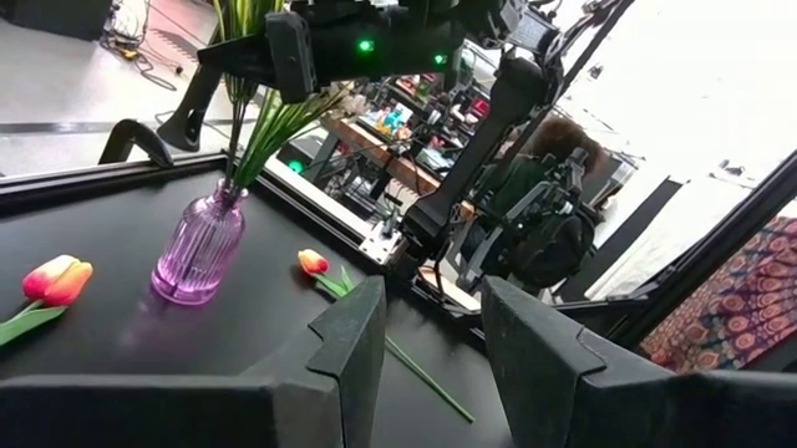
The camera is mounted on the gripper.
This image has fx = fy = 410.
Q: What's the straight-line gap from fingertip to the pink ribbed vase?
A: ~347 millimeters
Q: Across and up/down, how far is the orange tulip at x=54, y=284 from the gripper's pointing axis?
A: left by 278 millimeters, down by 91 millimeters
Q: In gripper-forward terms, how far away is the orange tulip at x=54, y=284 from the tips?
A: ~176 millimeters
